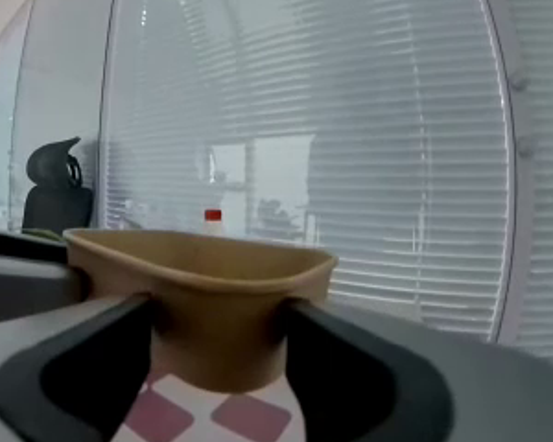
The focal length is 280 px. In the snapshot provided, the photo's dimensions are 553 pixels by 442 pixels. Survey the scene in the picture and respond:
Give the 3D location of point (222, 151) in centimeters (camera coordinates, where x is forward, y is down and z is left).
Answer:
(63.4, -16.3, 12.8)

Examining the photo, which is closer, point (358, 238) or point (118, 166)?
point (358, 238)

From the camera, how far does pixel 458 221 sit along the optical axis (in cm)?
46.1

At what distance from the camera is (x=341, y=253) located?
0.555 metres

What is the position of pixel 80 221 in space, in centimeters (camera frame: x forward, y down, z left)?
(70.5, 2.4, 57.5)

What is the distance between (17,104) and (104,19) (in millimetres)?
1025

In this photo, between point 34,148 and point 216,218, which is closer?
point 216,218

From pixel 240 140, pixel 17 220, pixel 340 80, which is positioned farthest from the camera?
pixel 17 220

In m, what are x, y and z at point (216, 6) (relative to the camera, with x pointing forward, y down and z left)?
(0.576, -0.556, 0.140)

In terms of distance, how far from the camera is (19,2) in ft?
3.753

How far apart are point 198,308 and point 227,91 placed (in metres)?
0.614

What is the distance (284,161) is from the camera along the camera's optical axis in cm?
57.6

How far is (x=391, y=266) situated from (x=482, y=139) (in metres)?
0.272

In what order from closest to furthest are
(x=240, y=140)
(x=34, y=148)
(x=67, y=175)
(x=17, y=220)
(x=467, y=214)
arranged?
(x=467, y=214)
(x=240, y=140)
(x=67, y=175)
(x=34, y=148)
(x=17, y=220)

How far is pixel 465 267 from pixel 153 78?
34.75 inches

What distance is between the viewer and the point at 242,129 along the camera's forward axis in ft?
1.986

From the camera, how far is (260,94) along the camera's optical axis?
0.574 metres

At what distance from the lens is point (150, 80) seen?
0.699 meters

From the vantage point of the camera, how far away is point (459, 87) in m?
0.422

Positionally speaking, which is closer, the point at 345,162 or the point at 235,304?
the point at 235,304

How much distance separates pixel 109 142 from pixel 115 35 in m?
0.404

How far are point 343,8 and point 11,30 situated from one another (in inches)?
99.46

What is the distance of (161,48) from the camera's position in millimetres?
667
